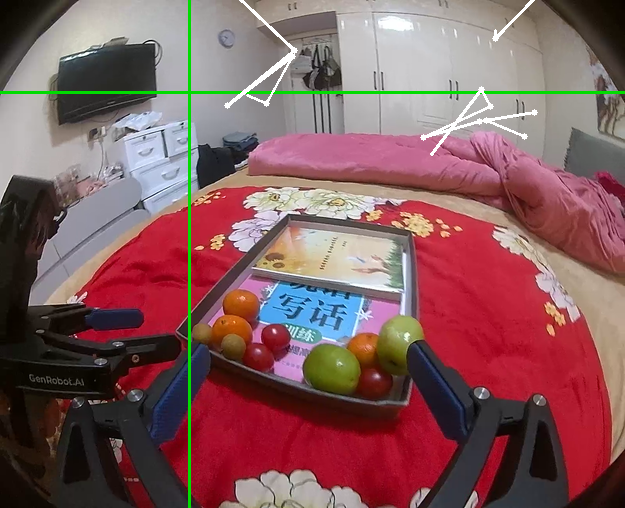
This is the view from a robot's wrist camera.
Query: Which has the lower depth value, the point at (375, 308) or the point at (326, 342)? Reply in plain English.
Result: That would be the point at (326, 342).
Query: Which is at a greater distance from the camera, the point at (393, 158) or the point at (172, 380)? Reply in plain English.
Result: It's the point at (393, 158).
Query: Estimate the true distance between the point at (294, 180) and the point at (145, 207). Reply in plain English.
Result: They're about 972 mm apart.
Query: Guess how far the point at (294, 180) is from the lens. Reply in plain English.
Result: About 742 mm.
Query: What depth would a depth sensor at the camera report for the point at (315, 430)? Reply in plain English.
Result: Estimated at 165 mm.
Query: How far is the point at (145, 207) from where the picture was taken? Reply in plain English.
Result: Its depth is about 1105 mm.
